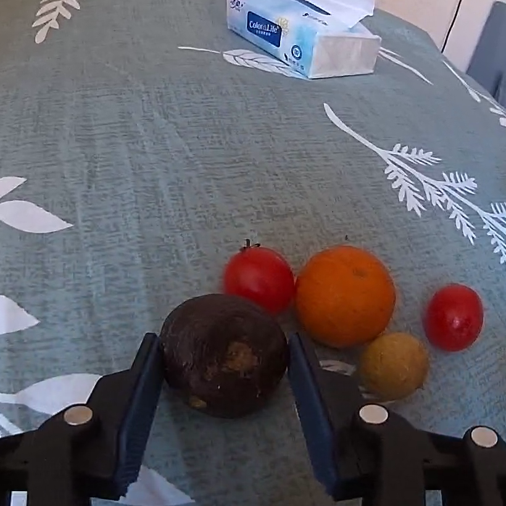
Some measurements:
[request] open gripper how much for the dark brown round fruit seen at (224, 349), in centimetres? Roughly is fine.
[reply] 4
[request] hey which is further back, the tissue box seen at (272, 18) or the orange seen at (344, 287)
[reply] tissue box
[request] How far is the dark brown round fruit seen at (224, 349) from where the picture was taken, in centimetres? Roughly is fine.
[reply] 11
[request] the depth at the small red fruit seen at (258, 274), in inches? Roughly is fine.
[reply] 5
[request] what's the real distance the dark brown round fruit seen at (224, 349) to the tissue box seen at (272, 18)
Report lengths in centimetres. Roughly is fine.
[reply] 28
